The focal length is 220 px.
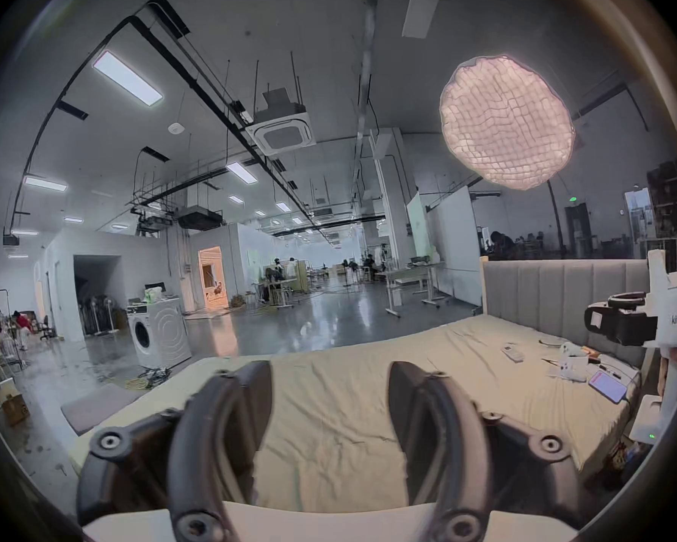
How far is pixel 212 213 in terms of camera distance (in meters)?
6.285

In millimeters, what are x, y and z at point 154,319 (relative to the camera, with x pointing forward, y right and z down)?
(1860, -2127, 577)

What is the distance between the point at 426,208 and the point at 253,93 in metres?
4.849

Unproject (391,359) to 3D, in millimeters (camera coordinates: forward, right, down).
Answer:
(957, 254, 422)

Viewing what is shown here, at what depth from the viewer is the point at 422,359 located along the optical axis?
2.934ft

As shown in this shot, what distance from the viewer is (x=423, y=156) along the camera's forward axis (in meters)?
6.570

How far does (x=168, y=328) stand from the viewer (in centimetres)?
205.5

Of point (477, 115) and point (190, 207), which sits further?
point (190, 207)

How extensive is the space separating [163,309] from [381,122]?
7097 mm

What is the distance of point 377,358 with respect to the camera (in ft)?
3.255

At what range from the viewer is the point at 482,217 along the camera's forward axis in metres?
6.925

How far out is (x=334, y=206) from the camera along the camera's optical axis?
793.3cm

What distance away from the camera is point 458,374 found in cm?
68.7

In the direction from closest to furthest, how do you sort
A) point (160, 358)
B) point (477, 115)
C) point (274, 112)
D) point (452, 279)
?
point (477, 115)
point (160, 358)
point (274, 112)
point (452, 279)

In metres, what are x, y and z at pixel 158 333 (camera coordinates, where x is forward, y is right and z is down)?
(1.877, -2.105, 0.750)

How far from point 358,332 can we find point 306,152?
6.346 meters

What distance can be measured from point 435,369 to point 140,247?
8.024 meters

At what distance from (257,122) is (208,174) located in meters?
2.654

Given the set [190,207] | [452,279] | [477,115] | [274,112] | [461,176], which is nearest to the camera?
[477,115]

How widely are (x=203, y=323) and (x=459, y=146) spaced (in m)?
6.000

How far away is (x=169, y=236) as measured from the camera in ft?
19.692

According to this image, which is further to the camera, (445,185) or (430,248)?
(445,185)
